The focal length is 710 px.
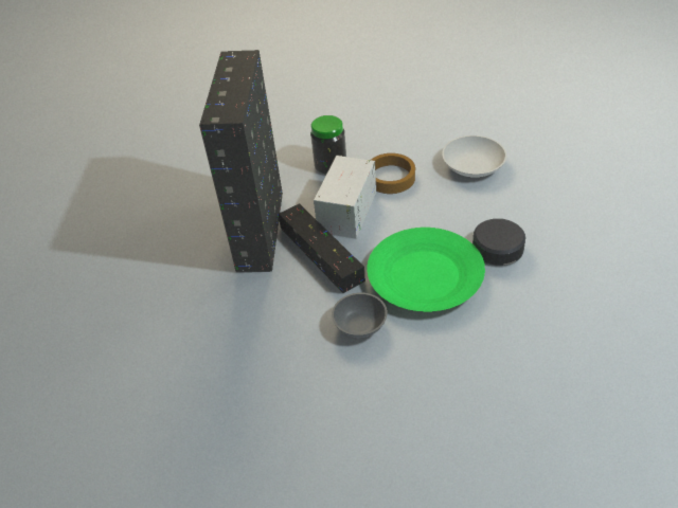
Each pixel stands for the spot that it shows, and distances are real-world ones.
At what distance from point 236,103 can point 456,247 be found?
0.42m

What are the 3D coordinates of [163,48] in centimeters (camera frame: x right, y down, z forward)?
(-42.7, -50.2, 175.0)

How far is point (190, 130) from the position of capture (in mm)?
1489

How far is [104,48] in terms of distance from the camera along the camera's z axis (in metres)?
1.77

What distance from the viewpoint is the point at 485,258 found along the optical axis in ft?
3.76

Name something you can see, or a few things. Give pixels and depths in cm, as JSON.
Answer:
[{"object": "box", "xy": [345, 196], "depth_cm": 118.8}, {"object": "bowl", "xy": [474, 156], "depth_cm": 135.7}]

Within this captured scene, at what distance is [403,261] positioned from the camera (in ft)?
3.83

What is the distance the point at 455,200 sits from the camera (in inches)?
50.18

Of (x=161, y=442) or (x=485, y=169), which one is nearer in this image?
(x=161, y=442)

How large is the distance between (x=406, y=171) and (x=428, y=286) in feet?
0.98

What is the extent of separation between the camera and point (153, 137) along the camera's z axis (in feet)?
4.86

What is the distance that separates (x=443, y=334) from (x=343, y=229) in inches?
10.60

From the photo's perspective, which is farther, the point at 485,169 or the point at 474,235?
the point at 485,169

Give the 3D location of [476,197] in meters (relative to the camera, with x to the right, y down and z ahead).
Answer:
(0.248, -0.103, 1.277)

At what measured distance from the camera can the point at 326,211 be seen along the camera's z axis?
1.20 meters

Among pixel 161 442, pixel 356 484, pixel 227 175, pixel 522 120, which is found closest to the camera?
pixel 356 484

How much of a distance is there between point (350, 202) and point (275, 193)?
14.5 centimetres

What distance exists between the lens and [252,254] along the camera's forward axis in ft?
3.78
